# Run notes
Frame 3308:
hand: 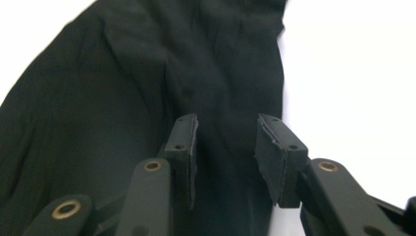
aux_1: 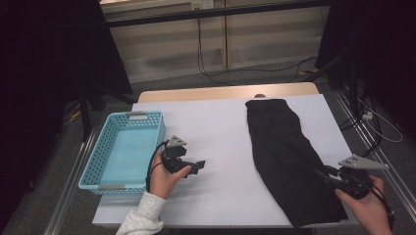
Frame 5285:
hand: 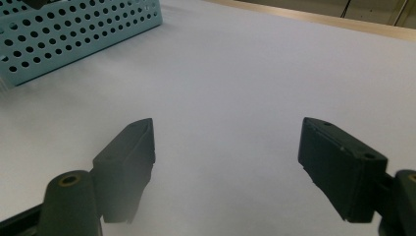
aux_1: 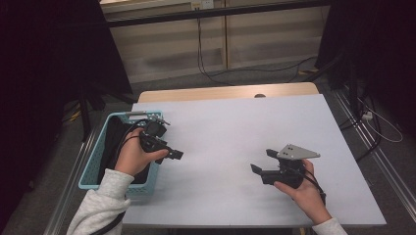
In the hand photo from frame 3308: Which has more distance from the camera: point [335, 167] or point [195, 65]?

point [195, 65]

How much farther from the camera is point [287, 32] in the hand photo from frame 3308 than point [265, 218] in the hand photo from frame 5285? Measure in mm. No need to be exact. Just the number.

76

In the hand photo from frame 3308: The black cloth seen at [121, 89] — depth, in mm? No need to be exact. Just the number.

178

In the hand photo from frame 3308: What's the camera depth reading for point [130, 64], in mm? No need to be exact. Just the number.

185

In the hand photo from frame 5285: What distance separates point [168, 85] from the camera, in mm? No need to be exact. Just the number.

267

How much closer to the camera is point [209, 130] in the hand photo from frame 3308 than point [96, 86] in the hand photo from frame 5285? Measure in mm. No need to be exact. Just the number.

117

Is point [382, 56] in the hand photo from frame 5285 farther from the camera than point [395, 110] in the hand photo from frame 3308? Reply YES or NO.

YES.

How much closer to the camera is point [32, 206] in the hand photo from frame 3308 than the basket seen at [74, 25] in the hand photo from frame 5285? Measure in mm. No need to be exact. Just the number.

176

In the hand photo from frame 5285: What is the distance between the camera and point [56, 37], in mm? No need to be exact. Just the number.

299

